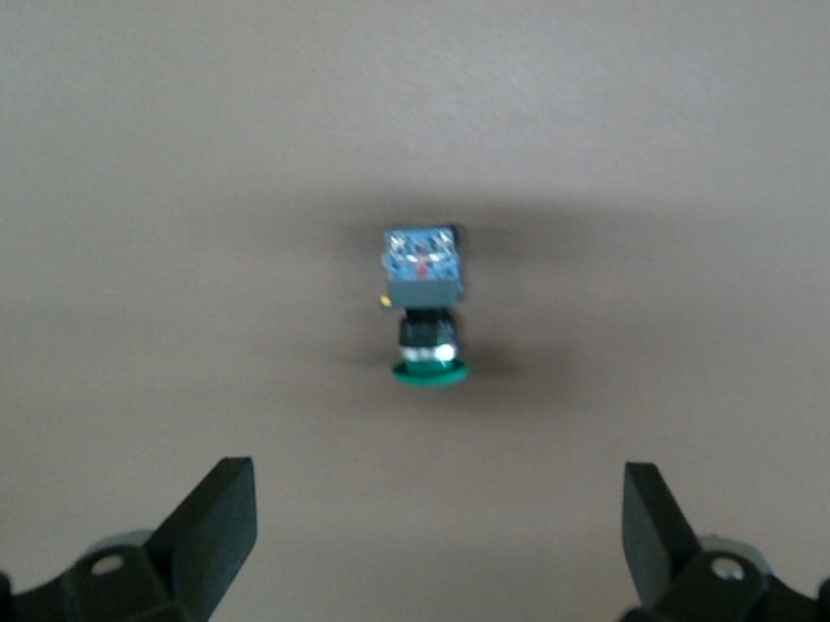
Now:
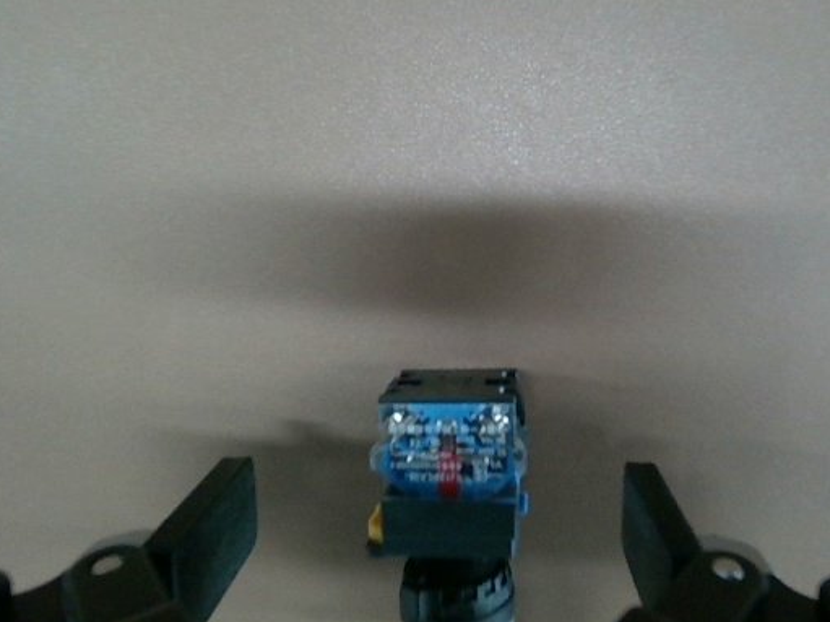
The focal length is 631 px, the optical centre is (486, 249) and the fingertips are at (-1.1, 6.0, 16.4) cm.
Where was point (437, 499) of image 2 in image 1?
[415, 279]
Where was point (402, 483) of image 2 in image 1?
[397, 272]
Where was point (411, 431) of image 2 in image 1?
[401, 245]
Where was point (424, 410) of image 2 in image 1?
[408, 235]
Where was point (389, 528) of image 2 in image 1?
[392, 291]
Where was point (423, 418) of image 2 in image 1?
[407, 239]
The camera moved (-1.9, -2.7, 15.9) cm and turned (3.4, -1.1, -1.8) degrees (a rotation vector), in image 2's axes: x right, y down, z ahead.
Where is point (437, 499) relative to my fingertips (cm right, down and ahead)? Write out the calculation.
Match in image 1: (415, 279)
Lens distortion: small
Corrected for the turn = (415, 279) rotated by (-3.4, 1.1, 1.8) degrees = (425, 315)
Disparity in y = 315 - 499 = -184 px
Pixels from centre = 315 - 249 = 66 px
Depth = (focal length * move down - pixels from centre * move ahead) / disparity = (631 * (-2.7) - 66 * 15.9) / (-184) = (-1703.7 - 1049.4) / (-184) = -2753.1 / (-184) = 15.0 cm
Right of the camera = (x - centre x) * depth / focal length = (437 - 486) * 15.0 / 631 = -1.2 cm
Down from the camera = (y - centre y) * depth / focal length = (499 - 249) * 15.0 / 631 = 5.9 cm
Offset = (right, down, depth) - fingertips = (-1.2, 5.9, 15.0) - (-1.1, 6.0, 16.4) = (-0.1, -0.1, -1.4) cm
Would closing now pinch that exact spot? yes
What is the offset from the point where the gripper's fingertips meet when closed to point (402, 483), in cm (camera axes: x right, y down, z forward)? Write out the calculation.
Match in image 1: (397, 272)
Lens distortion: small
Corrected for the turn = (397, 272) rotated by (-3.4, 1.1, 1.8) degrees = (408, 307)
Disparity in y = 307 - 483 = -176 px
Pixels from centre = 307 - 249 = 58 px
Depth = (focal length * move down - pixels from centre * move ahead) / disparity = (631 * (-2.7) - 58 * 15.9) / (-176) = (-1703.7 - 922.2) / (-176) = -2625.9 / (-176) = 14.9 cm
Right of the camera = (x - centre x) * depth / focal length = (402 - 486) * 14.9 / 631 = -2.0 cm
Down from the camera = (y - centre y) * depth / focal length = (483 - 249) * 14.9 / 631 = 5.5 cm
Offset = (right, down, depth) - fingertips = (-2.0, 5.5, 14.9) - (-1.1, 6.0, 16.4) = (-0.9, -0.5, -1.5) cm
Would closing now pinch that exact spot? yes
